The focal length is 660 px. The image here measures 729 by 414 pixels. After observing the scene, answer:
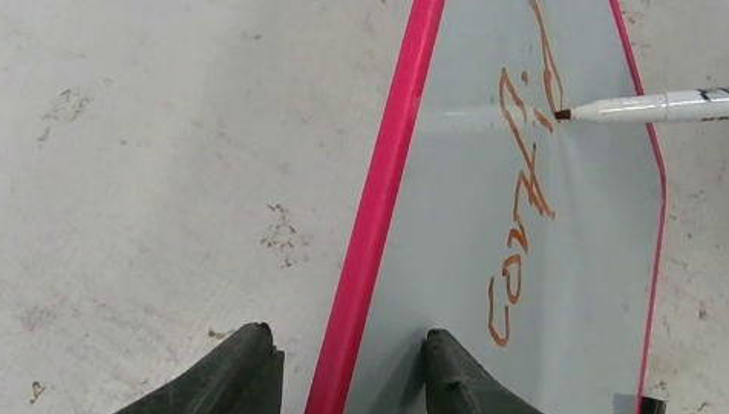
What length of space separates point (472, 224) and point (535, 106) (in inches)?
2.16

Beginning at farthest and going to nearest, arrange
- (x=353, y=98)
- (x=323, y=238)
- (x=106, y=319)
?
(x=353, y=98) → (x=323, y=238) → (x=106, y=319)

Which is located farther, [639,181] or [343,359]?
[639,181]

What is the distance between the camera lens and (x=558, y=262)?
0.740ft

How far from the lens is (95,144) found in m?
0.382

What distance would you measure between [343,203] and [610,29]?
179 mm

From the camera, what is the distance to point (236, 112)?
0.401m

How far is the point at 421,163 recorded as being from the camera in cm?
14.6

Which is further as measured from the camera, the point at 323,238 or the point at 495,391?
the point at 323,238

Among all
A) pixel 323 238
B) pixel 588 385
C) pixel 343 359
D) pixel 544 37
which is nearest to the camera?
pixel 343 359

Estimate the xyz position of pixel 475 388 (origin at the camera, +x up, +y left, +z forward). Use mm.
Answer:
(-28, -17, 101)

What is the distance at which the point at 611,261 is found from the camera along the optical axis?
288 millimetres

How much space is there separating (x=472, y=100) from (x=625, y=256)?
0.592 feet

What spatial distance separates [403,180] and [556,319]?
113 millimetres

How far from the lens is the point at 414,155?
0.469ft

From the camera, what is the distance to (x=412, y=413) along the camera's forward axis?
14.3 centimetres

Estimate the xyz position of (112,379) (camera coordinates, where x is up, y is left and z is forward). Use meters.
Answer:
(-0.091, 0.133, 0.344)

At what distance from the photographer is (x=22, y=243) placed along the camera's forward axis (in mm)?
359

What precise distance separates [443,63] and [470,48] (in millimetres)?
16

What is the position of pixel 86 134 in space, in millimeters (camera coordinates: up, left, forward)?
(41, 158, 383)

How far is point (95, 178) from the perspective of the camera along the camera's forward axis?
376mm

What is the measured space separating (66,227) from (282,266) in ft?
0.393

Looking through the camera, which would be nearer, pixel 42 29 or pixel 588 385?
pixel 588 385
